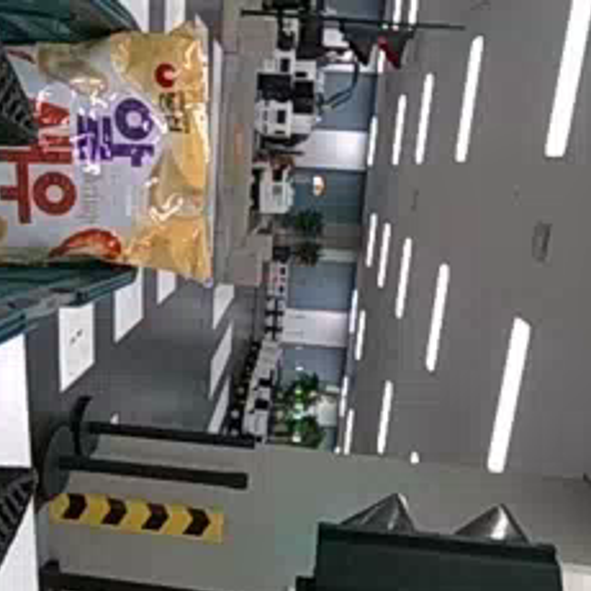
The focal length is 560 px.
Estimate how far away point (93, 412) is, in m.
3.030
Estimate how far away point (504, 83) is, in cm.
487.5
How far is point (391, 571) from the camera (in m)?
1.662
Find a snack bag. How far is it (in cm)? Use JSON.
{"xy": [93, 194], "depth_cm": 38.0}
